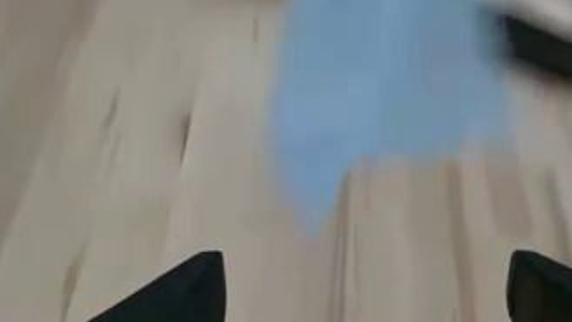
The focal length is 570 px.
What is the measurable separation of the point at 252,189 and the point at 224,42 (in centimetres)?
13.9

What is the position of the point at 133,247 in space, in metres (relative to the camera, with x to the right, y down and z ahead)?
(-0.093, 0.053, 0.351)

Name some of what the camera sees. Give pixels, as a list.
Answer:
- bandage (383, 32)

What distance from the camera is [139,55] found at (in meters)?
0.435

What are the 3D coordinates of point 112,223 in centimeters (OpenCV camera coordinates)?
(-10.6, 3.9, 35.5)

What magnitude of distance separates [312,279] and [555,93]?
1.273ft

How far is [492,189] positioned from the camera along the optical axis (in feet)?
1.607

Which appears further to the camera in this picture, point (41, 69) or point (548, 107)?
point (548, 107)

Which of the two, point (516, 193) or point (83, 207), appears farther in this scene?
point (516, 193)

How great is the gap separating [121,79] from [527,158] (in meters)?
0.370

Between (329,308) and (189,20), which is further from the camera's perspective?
(189,20)

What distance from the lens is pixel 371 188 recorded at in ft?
1.454

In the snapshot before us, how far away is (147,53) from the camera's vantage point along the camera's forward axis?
438 mm

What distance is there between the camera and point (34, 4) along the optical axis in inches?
16.75

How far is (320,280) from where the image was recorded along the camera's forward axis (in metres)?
0.382

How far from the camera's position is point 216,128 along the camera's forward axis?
1.386ft

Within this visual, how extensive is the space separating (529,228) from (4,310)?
40.2 cm

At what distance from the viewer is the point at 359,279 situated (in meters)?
0.394
